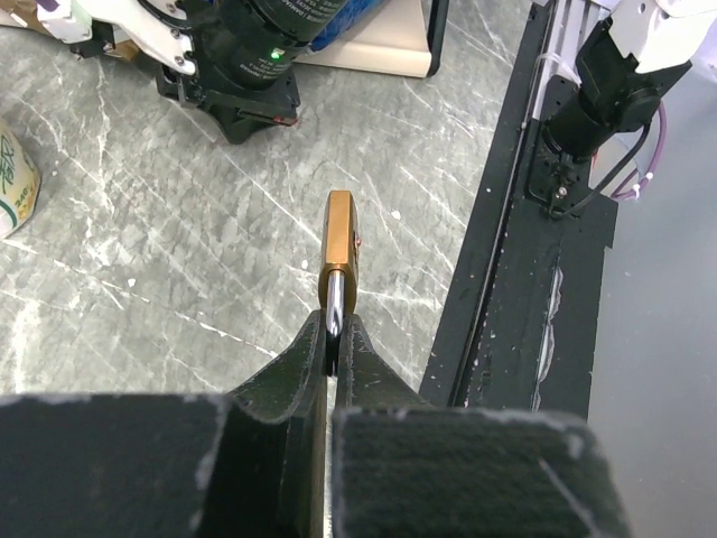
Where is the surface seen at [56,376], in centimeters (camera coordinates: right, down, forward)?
(-22.0, 7.6, 31.7)

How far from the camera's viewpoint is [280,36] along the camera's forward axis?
0.26 metres

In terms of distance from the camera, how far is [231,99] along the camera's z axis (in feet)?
0.97

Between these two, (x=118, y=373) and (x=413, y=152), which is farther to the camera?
(x=413, y=152)

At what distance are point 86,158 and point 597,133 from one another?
1.637ft

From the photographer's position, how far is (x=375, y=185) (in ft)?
1.45

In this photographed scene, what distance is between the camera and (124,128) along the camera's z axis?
40.2 centimetres

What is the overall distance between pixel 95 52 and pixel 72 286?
0.585 feet

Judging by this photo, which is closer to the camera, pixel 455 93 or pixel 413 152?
pixel 413 152

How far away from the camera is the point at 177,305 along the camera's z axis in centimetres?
35.5

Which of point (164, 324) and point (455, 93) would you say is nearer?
point (164, 324)

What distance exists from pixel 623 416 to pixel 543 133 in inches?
12.29

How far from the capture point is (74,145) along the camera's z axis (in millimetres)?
385

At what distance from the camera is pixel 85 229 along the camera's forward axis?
0.36 meters

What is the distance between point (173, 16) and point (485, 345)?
0.35 meters

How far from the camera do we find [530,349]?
409 millimetres

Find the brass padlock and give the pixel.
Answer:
(340, 239)

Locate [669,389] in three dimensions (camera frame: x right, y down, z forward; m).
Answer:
(0.308, 0.116, 0.428)
